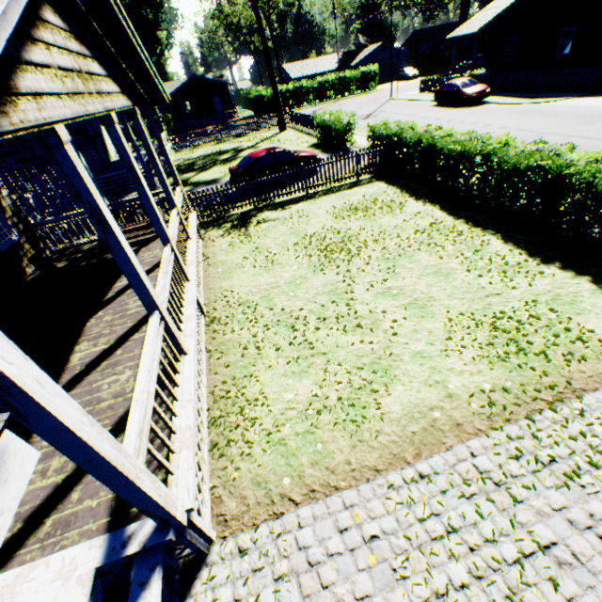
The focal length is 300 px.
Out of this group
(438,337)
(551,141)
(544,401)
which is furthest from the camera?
(551,141)

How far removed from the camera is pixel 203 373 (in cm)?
601

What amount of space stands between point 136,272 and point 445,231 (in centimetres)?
826

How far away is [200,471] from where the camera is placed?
14.2 ft

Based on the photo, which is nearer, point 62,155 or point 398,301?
point 62,155

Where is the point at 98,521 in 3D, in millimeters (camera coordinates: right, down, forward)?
(-2245, 2443, 3334)

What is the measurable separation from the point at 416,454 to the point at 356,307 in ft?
11.2

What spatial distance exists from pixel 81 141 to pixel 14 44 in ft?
82.5

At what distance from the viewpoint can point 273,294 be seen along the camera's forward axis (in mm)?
7961

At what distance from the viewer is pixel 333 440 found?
4613 millimetres

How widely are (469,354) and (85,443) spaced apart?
18.5 feet

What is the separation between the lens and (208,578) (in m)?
3.56

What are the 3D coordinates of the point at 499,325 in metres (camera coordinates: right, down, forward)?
(3.83, 0.48, 5.82)

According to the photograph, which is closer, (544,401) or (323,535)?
(323,535)

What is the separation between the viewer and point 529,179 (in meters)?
7.97

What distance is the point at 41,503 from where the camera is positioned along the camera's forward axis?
3.60m

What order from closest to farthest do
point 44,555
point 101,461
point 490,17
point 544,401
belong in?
point 101,461 < point 44,555 < point 544,401 < point 490,17

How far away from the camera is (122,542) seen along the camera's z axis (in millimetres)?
3055

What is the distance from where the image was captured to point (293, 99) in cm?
4531

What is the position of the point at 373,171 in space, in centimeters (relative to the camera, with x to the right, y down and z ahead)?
(358, -635, 1478)

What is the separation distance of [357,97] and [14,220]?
46.7 m

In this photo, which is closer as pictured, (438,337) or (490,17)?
(438,337)

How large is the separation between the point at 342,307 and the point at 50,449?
566cm
